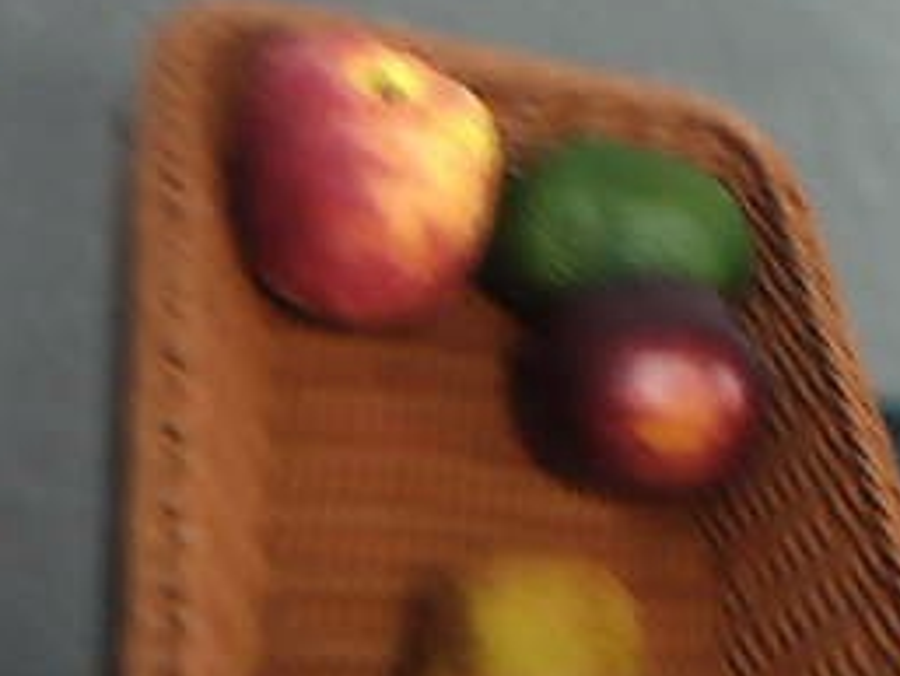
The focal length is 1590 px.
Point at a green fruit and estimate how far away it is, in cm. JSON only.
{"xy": [600, 211], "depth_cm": 45.1}
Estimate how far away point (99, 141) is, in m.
0.478
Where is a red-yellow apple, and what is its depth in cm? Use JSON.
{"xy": [369, 159], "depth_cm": 40.7}
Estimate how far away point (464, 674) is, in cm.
34.3
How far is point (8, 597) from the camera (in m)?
0.372
